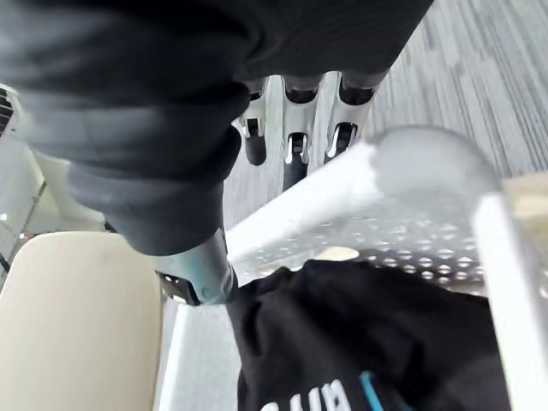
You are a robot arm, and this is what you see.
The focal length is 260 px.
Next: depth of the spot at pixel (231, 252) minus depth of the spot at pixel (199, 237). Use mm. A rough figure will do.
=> 123
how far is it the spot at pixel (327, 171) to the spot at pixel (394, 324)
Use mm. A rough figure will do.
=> 86
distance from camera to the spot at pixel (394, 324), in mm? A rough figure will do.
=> 130
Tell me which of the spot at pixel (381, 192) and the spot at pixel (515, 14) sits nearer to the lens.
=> spot at pixel (381, 192)
